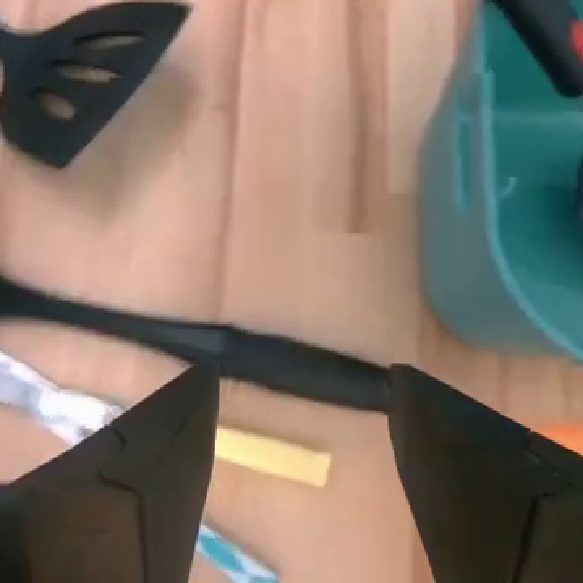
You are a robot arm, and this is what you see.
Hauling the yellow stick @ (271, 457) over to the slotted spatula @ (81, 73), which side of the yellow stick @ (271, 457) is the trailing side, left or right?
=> right
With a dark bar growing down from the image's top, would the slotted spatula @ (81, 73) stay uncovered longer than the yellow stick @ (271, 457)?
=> no
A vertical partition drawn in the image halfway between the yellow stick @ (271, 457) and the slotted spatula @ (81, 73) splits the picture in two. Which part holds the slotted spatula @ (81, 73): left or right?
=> left
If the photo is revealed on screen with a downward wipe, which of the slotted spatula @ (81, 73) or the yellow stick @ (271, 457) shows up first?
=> the slotted spatula
